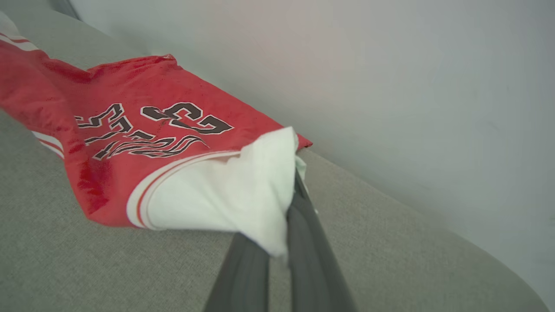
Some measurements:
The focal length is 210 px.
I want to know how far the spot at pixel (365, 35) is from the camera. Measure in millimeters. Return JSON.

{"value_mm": 300}

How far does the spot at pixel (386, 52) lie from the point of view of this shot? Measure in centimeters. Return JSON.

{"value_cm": 30.3}

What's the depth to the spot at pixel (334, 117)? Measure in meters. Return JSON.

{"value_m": 0.428}

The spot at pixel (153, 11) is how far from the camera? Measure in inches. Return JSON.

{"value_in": 18.4}

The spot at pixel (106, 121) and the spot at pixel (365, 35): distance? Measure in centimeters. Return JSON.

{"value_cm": 36.8}

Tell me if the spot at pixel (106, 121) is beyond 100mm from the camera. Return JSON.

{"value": true}

